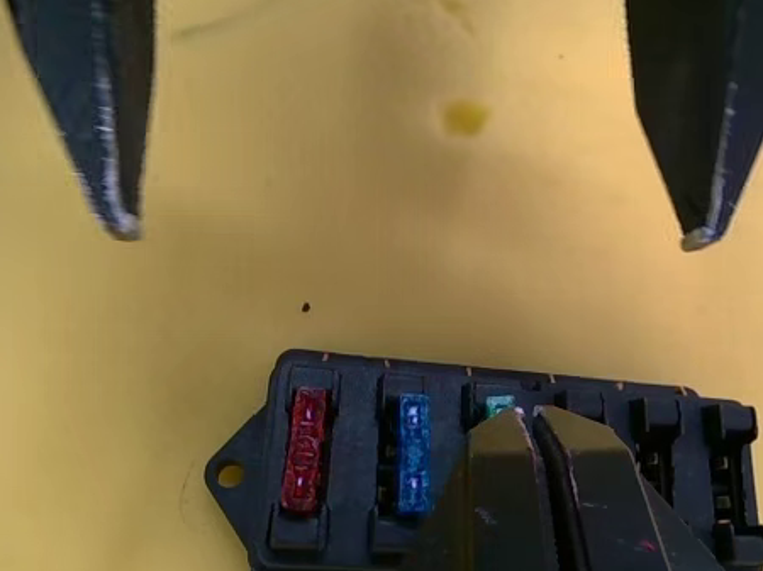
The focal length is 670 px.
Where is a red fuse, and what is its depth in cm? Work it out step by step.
Pixel: (311, 400)
Edges: (297, 513), (311, 389)
Span in pixels = √((311 − 297)² + (513 − 389)²) = 125 px
True span ≈ 2.0 cm
Distance from the camera = focal length × true span ÷ span in pixels = 670 × 2.0 ÷ 125 = 10.7 cm
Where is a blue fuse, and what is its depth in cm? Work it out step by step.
Pixel: (412, 427)
Edges: (414, 393), (414, 514)
Span in pixels = 514 − 393 = 121 px
True span ≈ 2.0 cm
Distance from the camera = focal length × true span ÷ span in pixels = 670 × 2.0 ÷ 121 = 11.1 cm
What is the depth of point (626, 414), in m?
0.125
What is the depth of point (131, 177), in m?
0.079
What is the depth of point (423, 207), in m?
0.154
